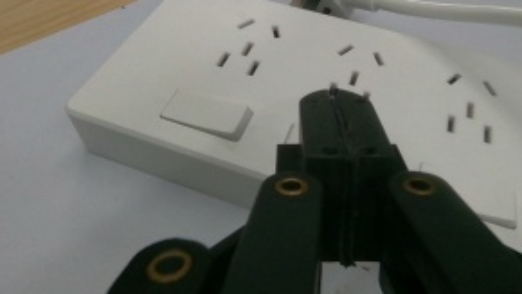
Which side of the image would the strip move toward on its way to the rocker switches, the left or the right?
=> left
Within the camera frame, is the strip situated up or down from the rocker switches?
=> up
